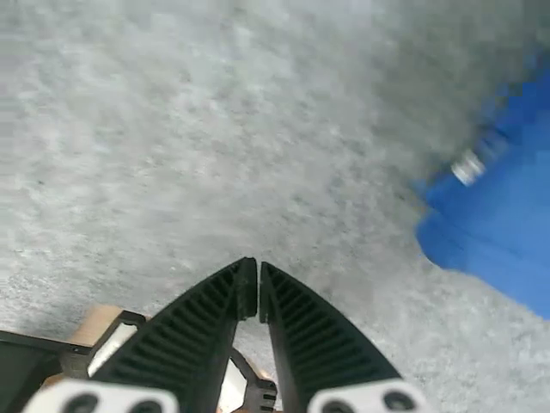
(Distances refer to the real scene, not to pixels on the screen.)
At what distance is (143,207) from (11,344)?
18.0 centimetres

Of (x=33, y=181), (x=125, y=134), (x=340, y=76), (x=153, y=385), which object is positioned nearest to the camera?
(x=153, y=385)

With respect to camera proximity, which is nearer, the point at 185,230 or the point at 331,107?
the point at 331,107

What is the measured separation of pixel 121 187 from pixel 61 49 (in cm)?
6.6

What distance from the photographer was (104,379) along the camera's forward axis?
0.079 m

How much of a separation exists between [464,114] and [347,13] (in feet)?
0.199

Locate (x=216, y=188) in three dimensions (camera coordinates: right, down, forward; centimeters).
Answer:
(-3.3, -0.9, 18.9)

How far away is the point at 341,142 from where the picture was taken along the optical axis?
0.168 metres

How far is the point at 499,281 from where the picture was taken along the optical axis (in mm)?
164

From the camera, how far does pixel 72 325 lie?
26.7cm

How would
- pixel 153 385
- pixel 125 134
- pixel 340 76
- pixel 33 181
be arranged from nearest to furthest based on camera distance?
pixel 153 385, pixel 340 76, pixel 125 134, pixel 33 181

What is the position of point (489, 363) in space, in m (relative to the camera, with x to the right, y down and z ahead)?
(0.127, 0.097, 0.241)

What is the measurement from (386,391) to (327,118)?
113 millimetres

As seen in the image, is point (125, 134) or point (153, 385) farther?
point (125, 134)

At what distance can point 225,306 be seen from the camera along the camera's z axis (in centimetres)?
10.8

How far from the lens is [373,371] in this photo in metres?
0.084

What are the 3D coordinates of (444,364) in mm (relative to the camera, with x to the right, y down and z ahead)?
(102, 99, 246)

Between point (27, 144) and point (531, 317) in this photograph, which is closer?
point (27, 144)

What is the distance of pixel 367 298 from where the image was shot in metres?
0.219

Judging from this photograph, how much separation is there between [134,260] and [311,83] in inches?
5.60

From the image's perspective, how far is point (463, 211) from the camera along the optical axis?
0.147 metres

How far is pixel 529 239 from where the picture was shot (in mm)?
154

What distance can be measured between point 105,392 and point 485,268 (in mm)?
144
